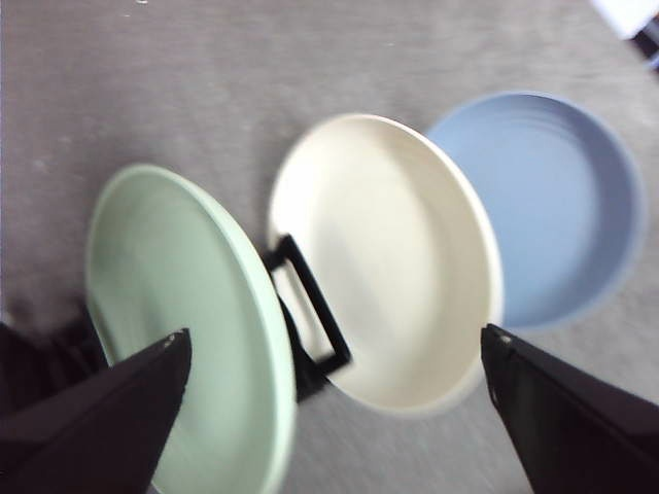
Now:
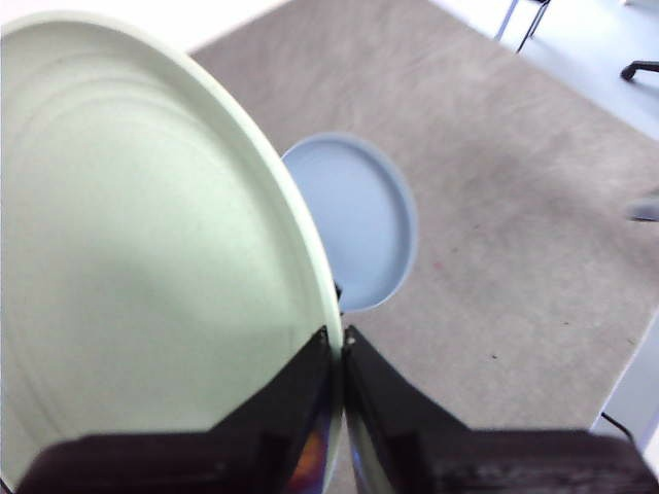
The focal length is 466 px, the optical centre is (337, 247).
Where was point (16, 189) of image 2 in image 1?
out of view
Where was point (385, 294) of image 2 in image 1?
[532, 319]
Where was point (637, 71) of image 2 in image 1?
out of view
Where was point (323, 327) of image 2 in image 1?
on the gripper
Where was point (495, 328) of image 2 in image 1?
hidden
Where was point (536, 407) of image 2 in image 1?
out of view
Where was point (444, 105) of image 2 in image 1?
hidden
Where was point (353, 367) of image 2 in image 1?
on the gripper
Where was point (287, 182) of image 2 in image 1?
moved
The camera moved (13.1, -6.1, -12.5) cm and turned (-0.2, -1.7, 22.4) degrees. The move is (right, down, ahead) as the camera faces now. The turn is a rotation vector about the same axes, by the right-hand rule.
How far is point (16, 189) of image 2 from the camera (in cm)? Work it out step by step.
In image 1: out of view, so can't triangulate
Depth ≈ 16.6 cm
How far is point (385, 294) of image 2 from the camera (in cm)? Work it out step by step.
In image 1: (532, 319)
Lens distortion: small
With the camera's turn undone = (532, 319) rotated by (0.2, 1.7, -22.4) degrees = (561, 235)
Disparity in x = 561 − 385 = 176 px
Pixels from centre = 561 − 337 = 224 px
Depth = (focal length × move right − pixels from centre × move ahead) / disparity = (466 × 13.1 − 224 × (-12.5)) / 176 = (6104.6 − (-2800)) / 176 = 8904.6 / 176 = 50.6 cm
